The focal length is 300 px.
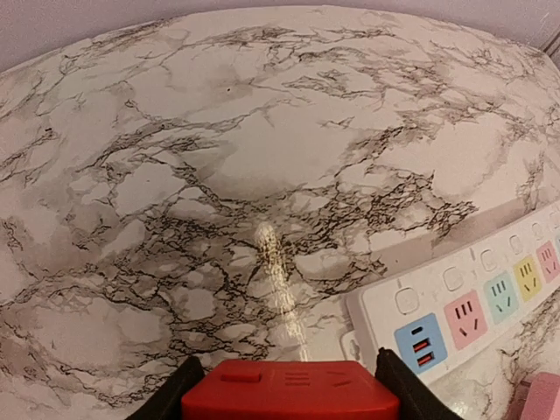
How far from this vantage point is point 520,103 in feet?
1.071

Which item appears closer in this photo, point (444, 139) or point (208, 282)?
point (208, 282)

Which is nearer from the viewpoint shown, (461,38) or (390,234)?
(390,234)

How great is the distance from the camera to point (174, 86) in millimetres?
251

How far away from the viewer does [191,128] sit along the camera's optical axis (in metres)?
0.235

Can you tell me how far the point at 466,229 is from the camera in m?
0.231

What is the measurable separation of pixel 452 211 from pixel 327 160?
0.402 feet

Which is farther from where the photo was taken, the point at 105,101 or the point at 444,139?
the point at 444,139

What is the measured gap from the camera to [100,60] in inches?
10.16

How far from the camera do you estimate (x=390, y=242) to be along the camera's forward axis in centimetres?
21.8

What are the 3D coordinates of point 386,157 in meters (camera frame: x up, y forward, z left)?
(0.052, 0.248, -0.089)

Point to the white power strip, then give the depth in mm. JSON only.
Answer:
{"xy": [477, 302], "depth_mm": 176}

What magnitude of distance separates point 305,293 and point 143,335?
11.5 centimetres

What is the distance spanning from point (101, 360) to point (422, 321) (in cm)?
21.7

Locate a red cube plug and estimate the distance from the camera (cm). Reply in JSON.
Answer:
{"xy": [289, 396], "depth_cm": 7.5}

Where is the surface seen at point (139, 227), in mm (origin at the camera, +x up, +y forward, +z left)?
(-8, 199, 107)

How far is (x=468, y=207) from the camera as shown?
24.0 centimetres

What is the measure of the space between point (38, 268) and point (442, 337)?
0.987 feet

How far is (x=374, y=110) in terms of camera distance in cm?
26.6
